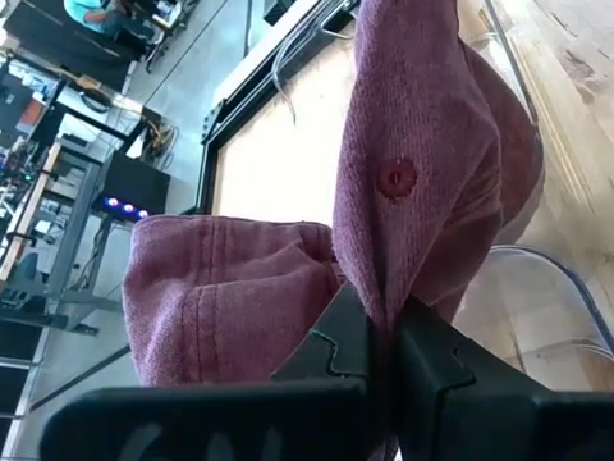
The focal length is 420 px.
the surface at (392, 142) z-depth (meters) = 0.093
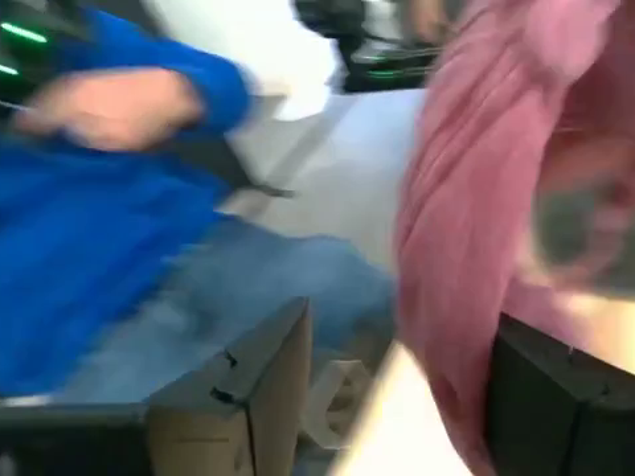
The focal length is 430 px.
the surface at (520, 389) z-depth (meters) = 0.070
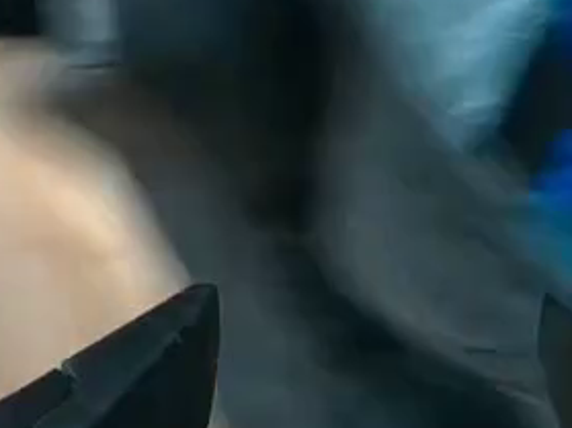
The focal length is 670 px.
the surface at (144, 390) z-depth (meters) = 0.073
